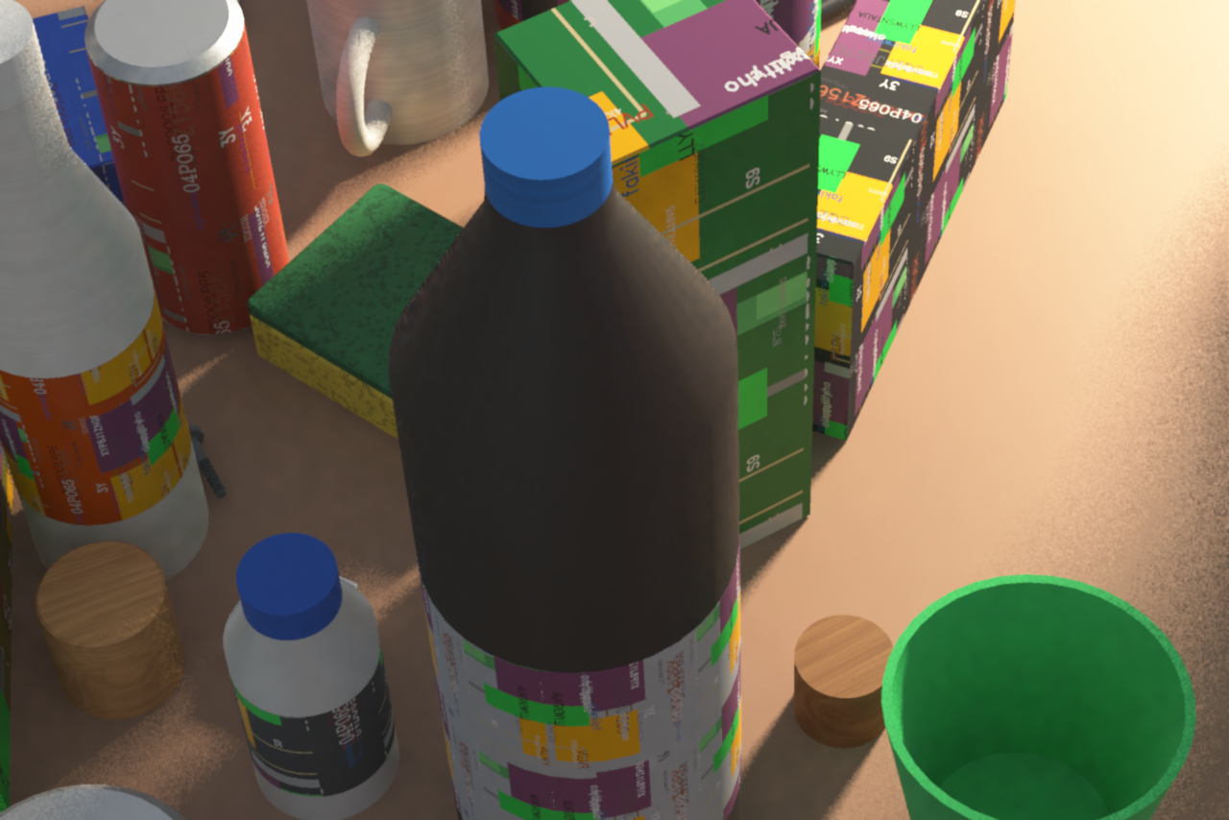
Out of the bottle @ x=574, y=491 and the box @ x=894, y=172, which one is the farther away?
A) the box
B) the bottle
A

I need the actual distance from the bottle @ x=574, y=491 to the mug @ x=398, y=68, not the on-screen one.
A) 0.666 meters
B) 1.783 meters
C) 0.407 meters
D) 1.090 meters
C

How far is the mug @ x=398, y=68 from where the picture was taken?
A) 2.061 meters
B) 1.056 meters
B

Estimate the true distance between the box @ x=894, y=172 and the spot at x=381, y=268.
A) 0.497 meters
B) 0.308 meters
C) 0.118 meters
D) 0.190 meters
D

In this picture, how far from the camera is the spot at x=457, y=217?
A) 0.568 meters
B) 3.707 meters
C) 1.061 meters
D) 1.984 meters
C

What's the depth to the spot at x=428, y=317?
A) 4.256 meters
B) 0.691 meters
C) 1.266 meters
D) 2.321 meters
B

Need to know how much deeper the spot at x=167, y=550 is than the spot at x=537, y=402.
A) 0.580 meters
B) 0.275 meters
B

